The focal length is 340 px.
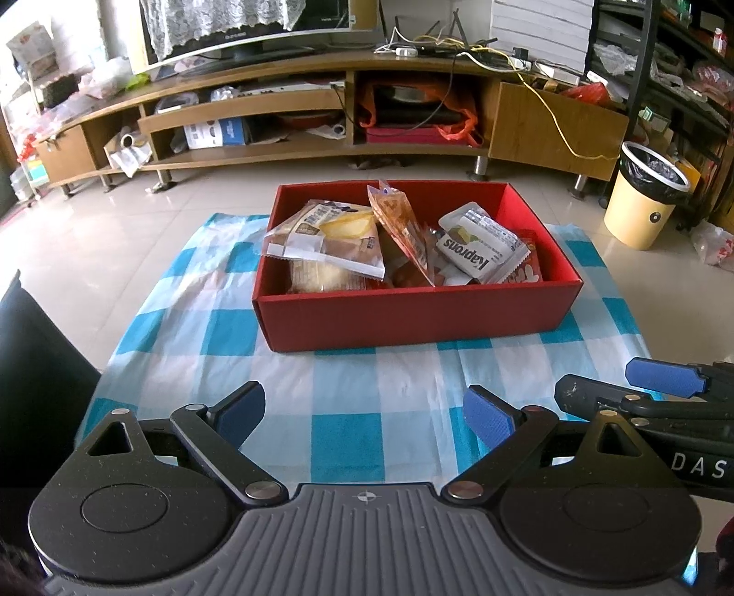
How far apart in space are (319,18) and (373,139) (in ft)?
1.479

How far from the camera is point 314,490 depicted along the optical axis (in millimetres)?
60

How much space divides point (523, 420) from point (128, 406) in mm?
313

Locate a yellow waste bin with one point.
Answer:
[642,197]

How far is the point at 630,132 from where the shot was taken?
734 mm

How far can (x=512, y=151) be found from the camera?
2.736ft

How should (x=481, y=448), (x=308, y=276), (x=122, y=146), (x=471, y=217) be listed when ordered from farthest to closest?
(x=122, y=146), (x=471, y=217), (x=308, y=276), (x=481, y=448)

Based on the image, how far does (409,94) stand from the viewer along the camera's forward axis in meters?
0.845

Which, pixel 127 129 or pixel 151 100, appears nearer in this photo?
pixel 151 100

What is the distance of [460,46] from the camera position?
78.7cm

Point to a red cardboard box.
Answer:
(413,316)

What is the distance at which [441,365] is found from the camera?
0.289m

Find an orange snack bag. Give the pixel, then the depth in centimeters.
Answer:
[404,224], 25.6 centimeters

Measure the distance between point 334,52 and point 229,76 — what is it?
330 millimetres

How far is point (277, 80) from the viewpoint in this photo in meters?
0.803

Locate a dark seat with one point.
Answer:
(32, 366)

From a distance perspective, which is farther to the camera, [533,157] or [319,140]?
[319,140]

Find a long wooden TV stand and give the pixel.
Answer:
(321,114)

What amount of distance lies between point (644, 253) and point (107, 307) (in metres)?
1.562

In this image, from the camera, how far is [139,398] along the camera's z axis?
257mm

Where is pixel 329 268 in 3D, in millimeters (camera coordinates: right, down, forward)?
(-30, -34, 274)

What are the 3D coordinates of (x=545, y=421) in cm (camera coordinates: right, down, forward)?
(5.1, 3.2, 8.6)
